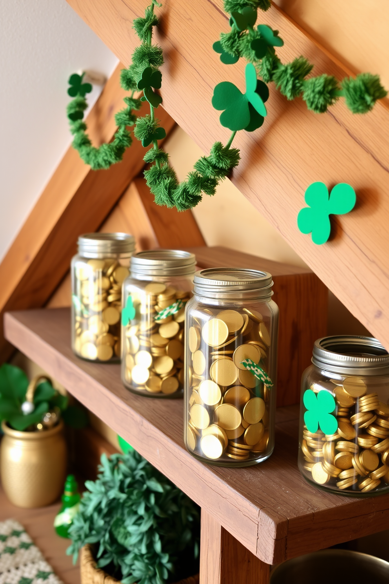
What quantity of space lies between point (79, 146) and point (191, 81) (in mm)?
471

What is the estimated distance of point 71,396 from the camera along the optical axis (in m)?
1.79

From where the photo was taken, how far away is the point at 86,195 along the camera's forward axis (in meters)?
1.31

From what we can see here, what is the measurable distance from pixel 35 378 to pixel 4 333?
16 centimetres

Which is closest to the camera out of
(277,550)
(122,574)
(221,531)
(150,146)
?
(277,550)

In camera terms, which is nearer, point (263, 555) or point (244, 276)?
point (263, 555)

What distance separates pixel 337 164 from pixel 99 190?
0.85 m

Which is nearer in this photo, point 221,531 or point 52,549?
point 221,531

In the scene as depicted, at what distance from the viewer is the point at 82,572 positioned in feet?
3.65

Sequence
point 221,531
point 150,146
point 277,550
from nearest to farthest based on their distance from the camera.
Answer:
1. point 277,550
2. point 221,531
3. point 150,146

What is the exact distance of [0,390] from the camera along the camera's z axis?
1.63 m

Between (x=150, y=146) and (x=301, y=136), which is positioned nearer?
(x=301, y=136)

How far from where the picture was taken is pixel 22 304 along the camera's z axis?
1.60 metres

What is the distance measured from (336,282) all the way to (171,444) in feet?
1.10

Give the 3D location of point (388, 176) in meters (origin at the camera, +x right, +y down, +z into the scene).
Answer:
(0.18, -0.11, 0.54)

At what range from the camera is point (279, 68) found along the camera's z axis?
569mm

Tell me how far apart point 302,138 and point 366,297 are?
0.18 metres

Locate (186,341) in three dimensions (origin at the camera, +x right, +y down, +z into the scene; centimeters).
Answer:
(-1, 7, 75)

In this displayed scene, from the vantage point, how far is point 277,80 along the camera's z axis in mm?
572

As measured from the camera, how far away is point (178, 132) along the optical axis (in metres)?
1.30

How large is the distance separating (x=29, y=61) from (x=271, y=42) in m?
0.70

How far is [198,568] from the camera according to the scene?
1.09 m

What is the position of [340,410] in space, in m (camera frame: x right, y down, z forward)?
(0.16, 0.13, 0.64)
